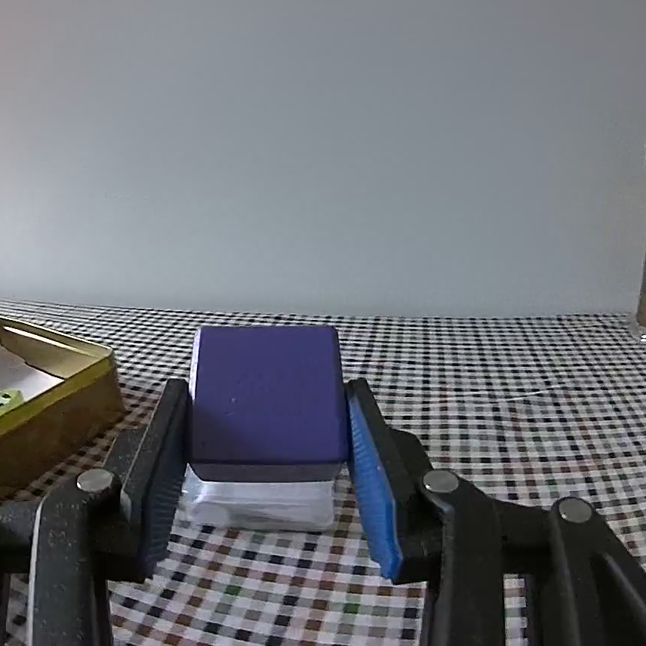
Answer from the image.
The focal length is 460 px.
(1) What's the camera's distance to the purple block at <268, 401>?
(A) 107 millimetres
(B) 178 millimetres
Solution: (A) 107 millimetres
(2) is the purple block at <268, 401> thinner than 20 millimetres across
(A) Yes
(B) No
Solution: (B) No
